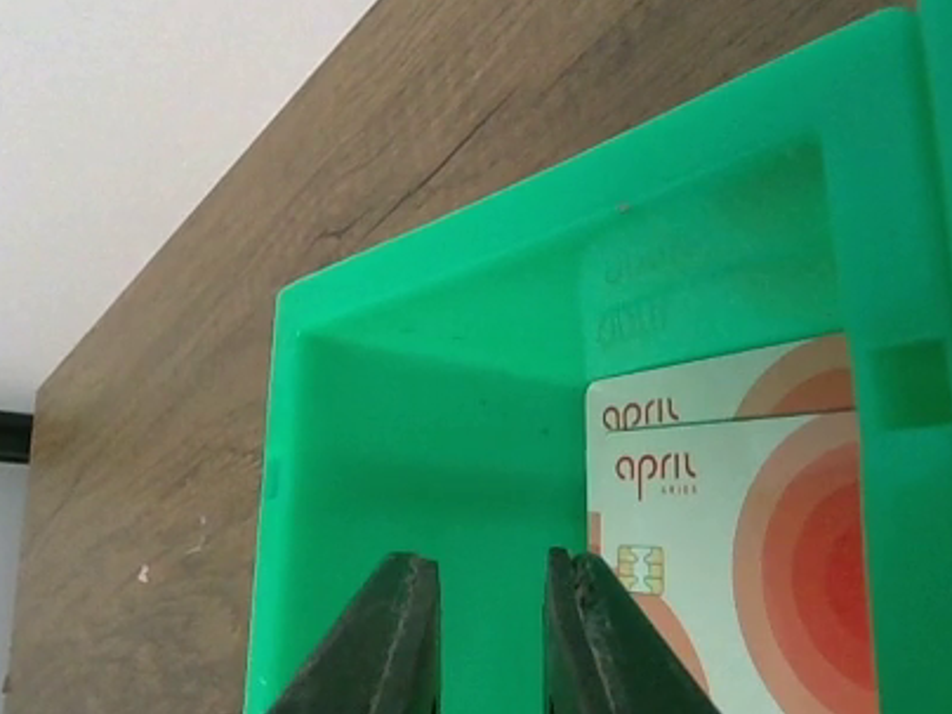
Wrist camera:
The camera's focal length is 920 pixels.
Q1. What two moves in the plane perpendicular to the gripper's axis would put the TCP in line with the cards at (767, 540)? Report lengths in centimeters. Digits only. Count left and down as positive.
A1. -4.7, 3.5

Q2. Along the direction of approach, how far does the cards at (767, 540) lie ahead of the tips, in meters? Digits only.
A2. 0.051

